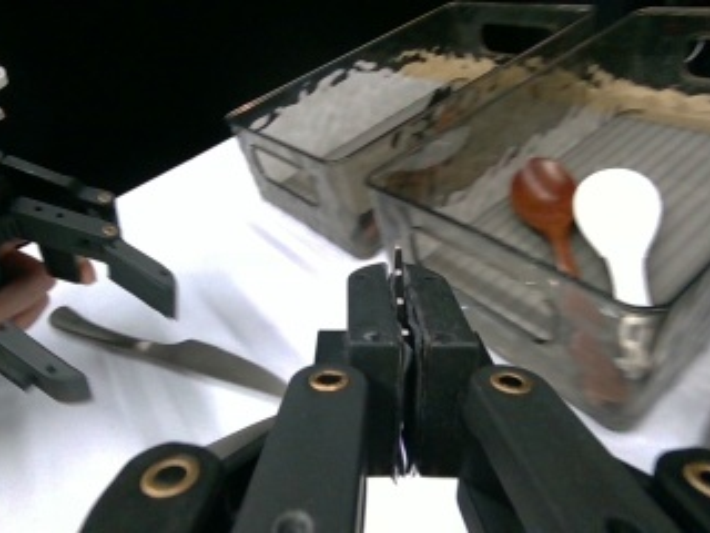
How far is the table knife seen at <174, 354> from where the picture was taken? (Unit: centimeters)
roughly 30.0 cm
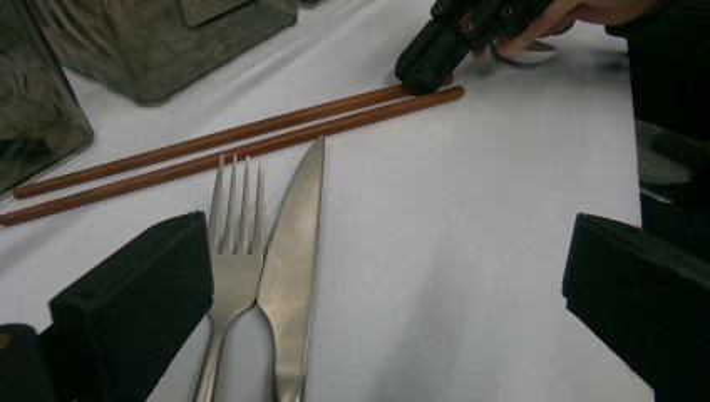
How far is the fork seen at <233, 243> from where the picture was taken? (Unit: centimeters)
roughly 15.3 cm
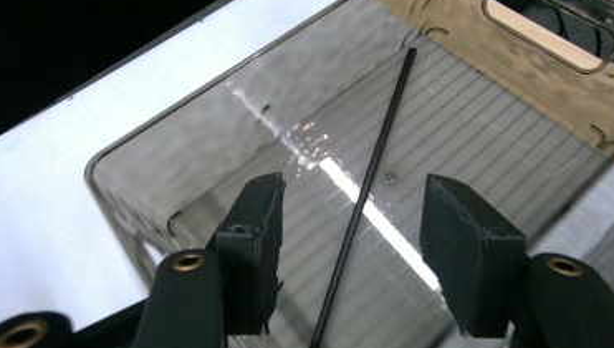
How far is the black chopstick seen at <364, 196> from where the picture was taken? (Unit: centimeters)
roughly 22.3 cm
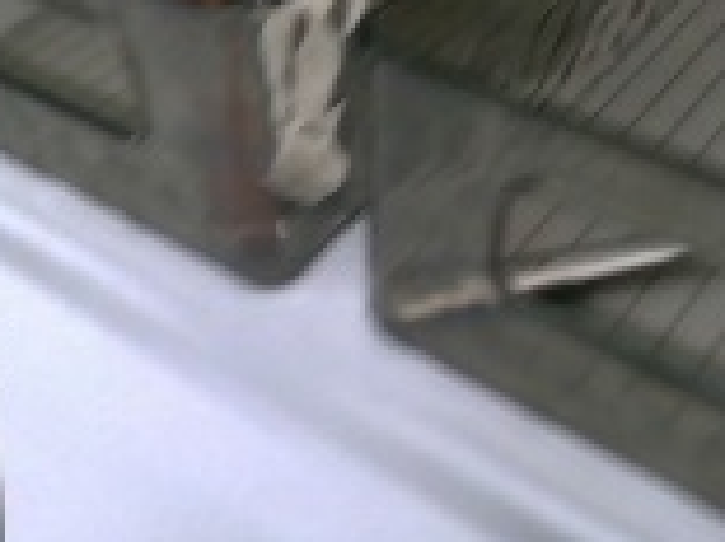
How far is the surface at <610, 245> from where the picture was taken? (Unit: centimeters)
roughly 24.7 cm
